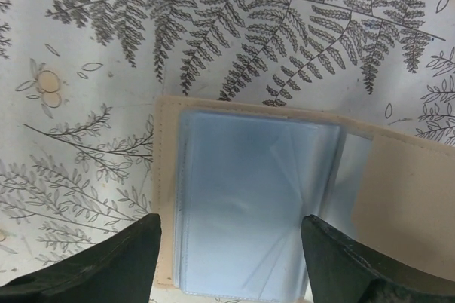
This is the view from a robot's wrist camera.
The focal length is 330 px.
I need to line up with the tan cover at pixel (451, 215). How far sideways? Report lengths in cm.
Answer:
7.4 cm right to line up with the tan cover at pixel (451, 215).
